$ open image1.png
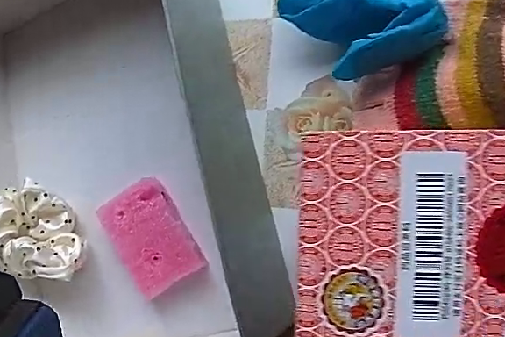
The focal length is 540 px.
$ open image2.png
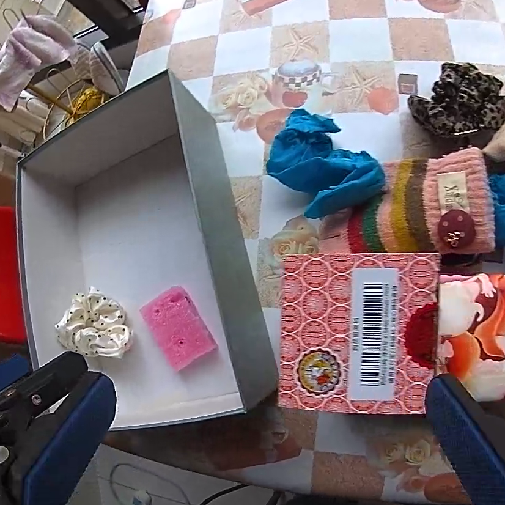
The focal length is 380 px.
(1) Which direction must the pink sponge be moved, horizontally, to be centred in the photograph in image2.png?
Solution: Right
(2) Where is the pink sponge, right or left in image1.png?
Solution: Left
